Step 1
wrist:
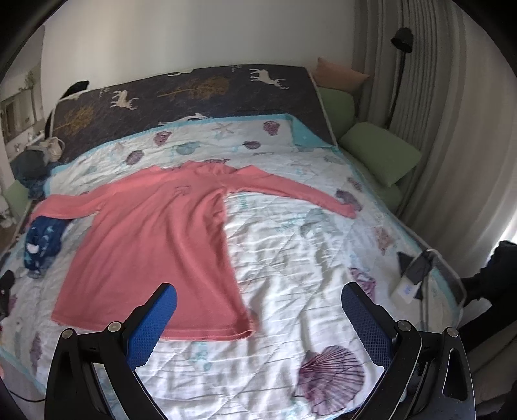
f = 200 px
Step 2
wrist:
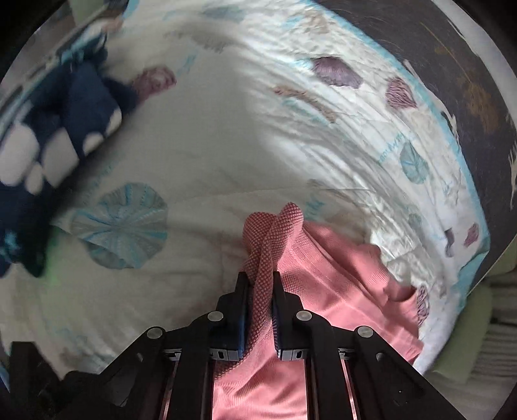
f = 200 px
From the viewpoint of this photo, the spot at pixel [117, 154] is 0.160 m away.
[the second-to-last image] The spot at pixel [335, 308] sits 0.261 m from the camera.
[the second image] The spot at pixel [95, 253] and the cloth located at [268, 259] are 0.153 m apart.
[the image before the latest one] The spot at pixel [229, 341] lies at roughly 0.222 m from the camera.
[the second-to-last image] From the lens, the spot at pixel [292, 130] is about 0.966 m away.
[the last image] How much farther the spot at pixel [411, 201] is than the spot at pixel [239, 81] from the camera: 0.143 m.
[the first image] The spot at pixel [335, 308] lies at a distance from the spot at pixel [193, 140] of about 0.887 m.
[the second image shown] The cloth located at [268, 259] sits 0.110 m from the camera.
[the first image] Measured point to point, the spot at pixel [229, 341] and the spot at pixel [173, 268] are 0.148 m apart.
